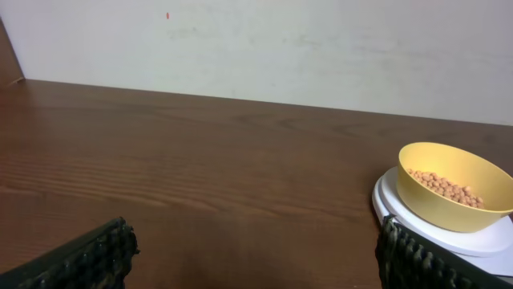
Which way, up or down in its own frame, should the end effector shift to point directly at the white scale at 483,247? In gripper coordinates, pointing straight at the white scale at 483,247 requires the gripper to move down.
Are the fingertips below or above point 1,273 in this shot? The fingertips appear above point 1,273 in the shot.
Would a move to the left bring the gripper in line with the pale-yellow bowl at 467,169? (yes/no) no
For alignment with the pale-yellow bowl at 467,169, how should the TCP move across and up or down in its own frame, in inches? It's 10.2in to the right and 3.8in down in the gripper's frame.
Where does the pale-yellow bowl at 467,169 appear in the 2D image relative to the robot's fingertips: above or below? The pale-yellow bowl at 467,169 appears above the robot's fingertips in the 2D image.
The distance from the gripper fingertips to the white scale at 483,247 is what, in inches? About 11.5in.
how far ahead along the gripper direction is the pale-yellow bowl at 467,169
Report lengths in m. I'd say 0.203m.
